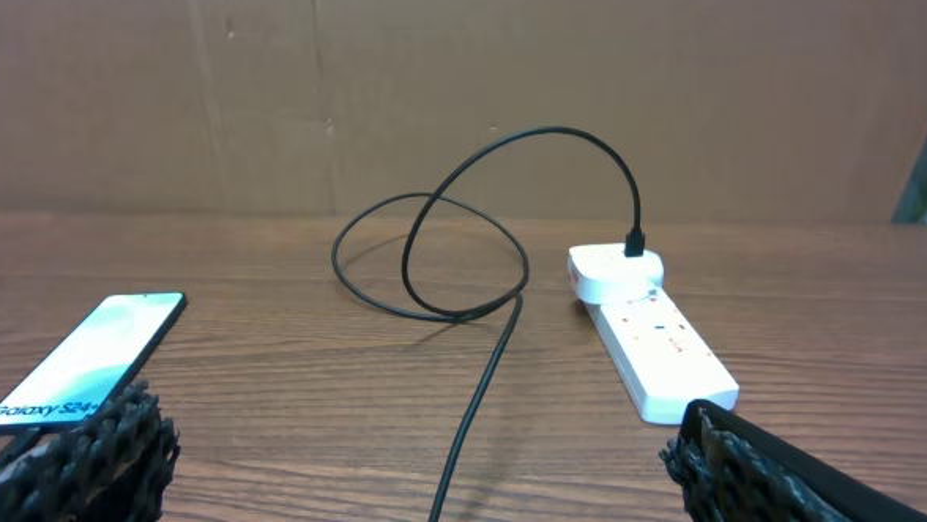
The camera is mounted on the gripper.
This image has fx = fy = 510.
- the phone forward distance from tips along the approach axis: 236 mm.
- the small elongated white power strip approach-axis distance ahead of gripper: 197 mm.
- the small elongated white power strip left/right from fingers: Right 158 mm.
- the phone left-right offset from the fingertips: Left 256 mm.
